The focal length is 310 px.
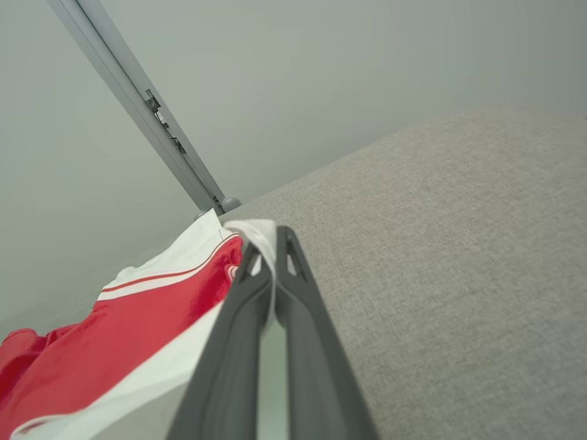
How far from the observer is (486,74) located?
0.598 meters

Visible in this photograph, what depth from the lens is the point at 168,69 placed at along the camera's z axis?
20.71 inches

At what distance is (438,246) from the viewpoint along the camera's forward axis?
208 millimetres

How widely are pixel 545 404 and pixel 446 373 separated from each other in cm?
3.8

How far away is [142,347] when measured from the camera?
8.76 inches

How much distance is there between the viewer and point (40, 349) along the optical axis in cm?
26.3

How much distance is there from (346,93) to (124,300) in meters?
0.513

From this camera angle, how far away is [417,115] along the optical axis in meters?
0.630

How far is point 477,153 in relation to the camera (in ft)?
0.891

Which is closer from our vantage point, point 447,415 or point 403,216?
point 447,415

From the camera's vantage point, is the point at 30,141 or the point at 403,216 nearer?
the point at 403,216

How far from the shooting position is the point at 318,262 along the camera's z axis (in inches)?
9.32

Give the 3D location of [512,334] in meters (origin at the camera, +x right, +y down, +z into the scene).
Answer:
(0.107, 0.056, 0.153)

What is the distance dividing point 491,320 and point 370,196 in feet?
0.467

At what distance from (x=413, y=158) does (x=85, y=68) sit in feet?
1.801

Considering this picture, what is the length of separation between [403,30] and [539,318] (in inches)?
21.57

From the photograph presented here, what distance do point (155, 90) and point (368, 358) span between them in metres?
0.564

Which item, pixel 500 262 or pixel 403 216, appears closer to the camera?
pixel 500 262

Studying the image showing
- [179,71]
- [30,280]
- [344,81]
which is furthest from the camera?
[30,280]

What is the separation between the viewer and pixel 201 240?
0.312m

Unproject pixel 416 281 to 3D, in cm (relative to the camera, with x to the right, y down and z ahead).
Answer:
(7.5, 3.8, 19.4)

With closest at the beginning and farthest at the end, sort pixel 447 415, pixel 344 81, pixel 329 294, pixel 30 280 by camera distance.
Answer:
pixel 447 415, pixel 329 294, pixel 344 81, pixel 30 280

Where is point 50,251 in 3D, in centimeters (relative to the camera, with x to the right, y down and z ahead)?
(-55.7, 7.3, 67.0)
